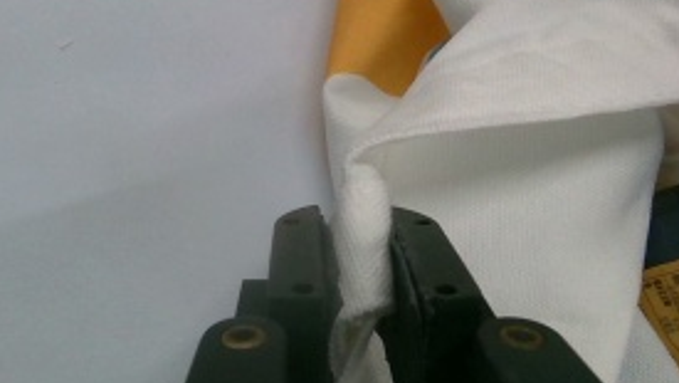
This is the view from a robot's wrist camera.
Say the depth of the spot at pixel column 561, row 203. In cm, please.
About 12.0 centimeters from the camera.
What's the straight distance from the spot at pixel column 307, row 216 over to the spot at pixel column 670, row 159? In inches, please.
About 3.7 inches.
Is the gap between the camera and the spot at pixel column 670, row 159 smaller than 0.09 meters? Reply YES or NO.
NO.
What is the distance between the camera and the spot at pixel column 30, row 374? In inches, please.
I'd say 4.4 inches.
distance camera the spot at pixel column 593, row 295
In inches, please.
It's roughly 4.5 inches from the lens.
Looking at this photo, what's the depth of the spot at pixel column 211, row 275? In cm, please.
Depth: 13.8 centimeters.
